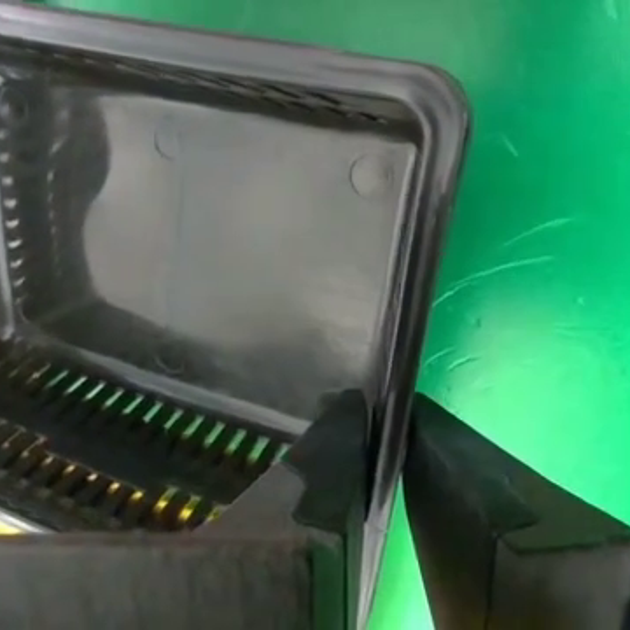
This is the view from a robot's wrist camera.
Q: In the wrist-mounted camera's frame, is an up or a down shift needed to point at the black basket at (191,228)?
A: Go up to aim at the black basket at (191,228).
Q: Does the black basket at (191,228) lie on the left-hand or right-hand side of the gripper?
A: Should be left.
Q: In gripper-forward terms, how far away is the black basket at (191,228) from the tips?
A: Looks like 2.4 inches.
